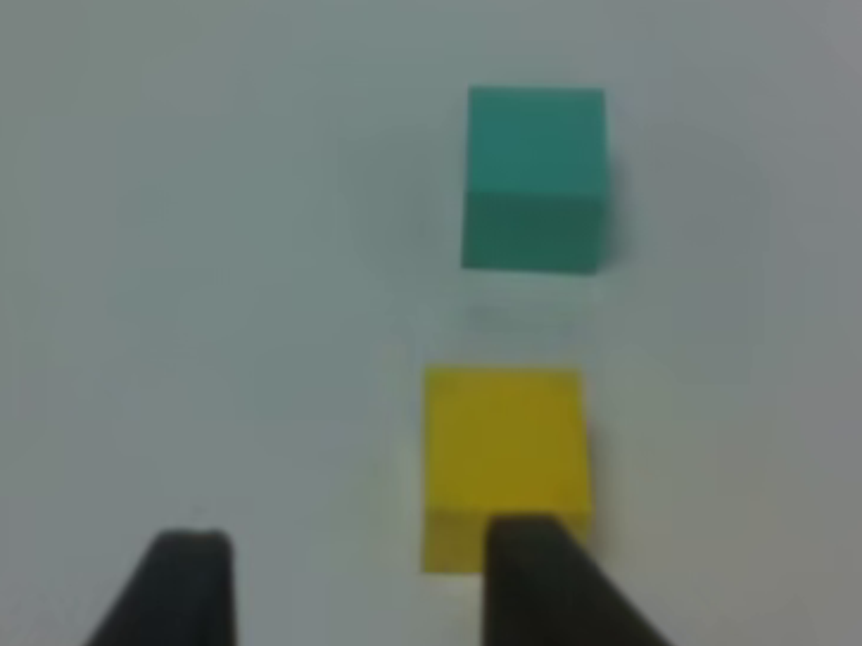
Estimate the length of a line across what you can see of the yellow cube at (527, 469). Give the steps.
Physical size ≈ 4.1 cm
Endpoints: (423, 469), (590, 469)
Apparent size = 590 − 423 = 167 px
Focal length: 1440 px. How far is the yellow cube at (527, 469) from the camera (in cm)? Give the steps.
Depth = focal length × physical size / apparent size = 1440 × 4.1 / 167 = 35.4 cm
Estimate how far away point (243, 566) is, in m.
0.38
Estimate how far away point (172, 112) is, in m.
0.48
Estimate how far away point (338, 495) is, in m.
0.39
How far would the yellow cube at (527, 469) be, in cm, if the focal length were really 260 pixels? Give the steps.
Depth = focal length × physical size / apparent size = 260 × 4.1 / 167 = 6.4 cm
